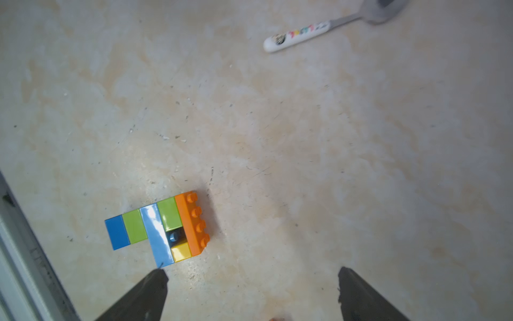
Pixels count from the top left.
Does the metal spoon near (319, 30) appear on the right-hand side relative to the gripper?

yes

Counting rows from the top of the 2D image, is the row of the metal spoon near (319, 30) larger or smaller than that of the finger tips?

smaller

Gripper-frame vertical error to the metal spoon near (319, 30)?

up by 5.2 inches

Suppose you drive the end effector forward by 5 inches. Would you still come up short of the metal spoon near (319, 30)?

yes

